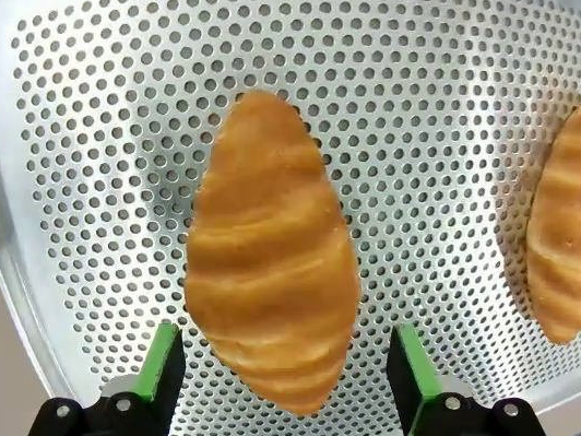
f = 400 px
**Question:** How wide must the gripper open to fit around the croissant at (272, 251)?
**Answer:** 6.3 centimeters

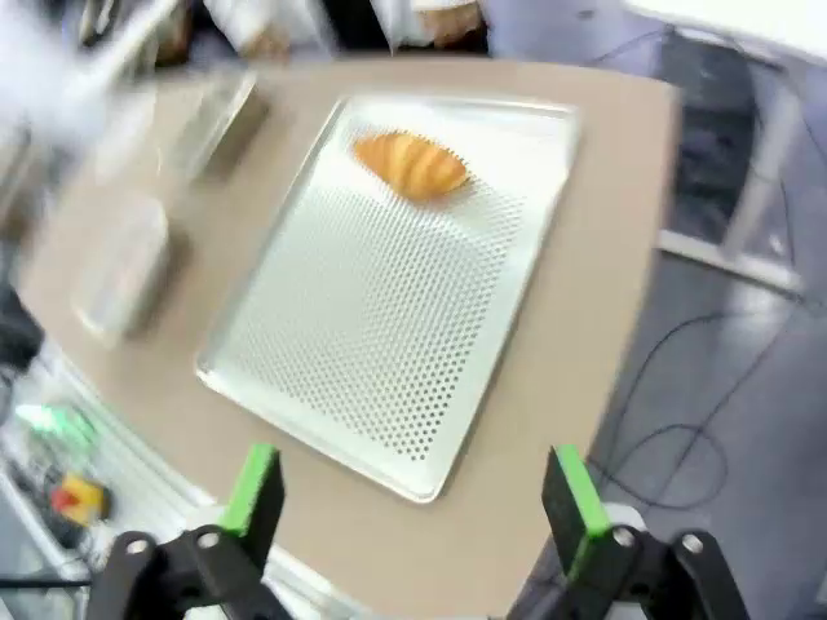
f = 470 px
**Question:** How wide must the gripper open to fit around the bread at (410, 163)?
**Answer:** 6.3 centimeters

